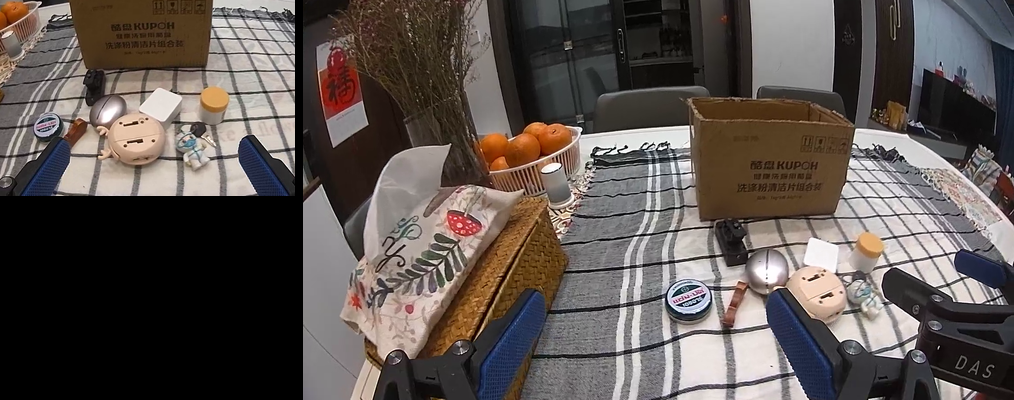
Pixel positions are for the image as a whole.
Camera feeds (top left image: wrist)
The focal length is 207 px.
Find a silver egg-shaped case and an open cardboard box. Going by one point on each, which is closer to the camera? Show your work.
Silver egg-shaped case: pixel (107, 111), depth ~ 27.3 cm
Open cardboard box: pixel (143, 26), depth ~ 32.2 cm
Depths: 27.3 < 32.2
Closer to the camera: silver egg-shaped case
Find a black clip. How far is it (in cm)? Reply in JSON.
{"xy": [95, 87], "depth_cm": 32.3}
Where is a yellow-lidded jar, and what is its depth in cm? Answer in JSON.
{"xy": [214, 104], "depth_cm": 25.8}
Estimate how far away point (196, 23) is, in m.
0.315
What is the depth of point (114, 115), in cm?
27.2
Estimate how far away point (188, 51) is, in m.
0.352
